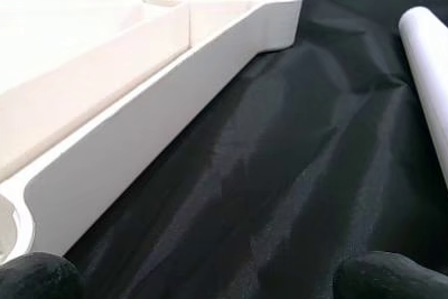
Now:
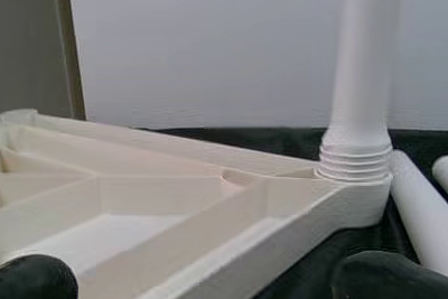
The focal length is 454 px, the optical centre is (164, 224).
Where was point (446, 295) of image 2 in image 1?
on the gripper
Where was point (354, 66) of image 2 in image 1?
out of view
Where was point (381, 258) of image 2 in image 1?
on the gripper
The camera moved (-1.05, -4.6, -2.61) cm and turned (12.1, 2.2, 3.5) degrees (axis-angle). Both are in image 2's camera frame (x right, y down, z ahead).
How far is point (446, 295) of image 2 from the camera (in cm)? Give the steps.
Same point in image 1: it moves with the camera, so can't triangulate
Depth by eye ≈ 7.3 cm
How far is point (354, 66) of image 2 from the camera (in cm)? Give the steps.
Same point in image 1: out of view, so can't triangulate
Depth by eye ≈ 29.7 cm
